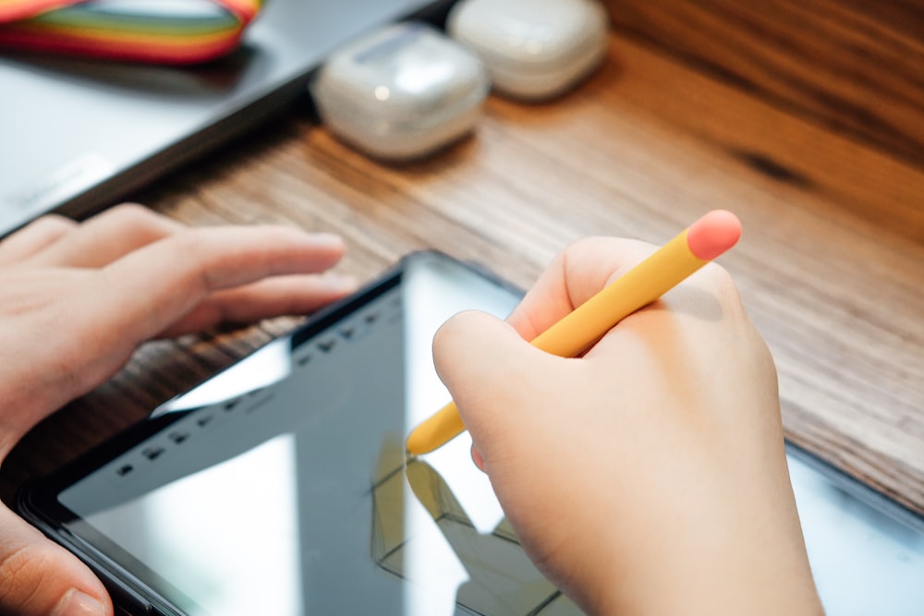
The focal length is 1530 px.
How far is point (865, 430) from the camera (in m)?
0.436
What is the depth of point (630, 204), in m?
0.511
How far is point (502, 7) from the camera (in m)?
0.560
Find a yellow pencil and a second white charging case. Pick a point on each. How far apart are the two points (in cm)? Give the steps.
Yellow pencil: pixel (609, 309), depth ≈ 35.7 cm
Second white charging case: pixel (400, 92), depth ≈ 51.1 cm
Offset in the image plane ≈ 9.1 cm
Depth offset = 51.1 − 35.7 = 15.4 cm
Total distance = √(offset in the image plane² + depth offset²) = √(9.1² + 15.4²) = 17.9 cm
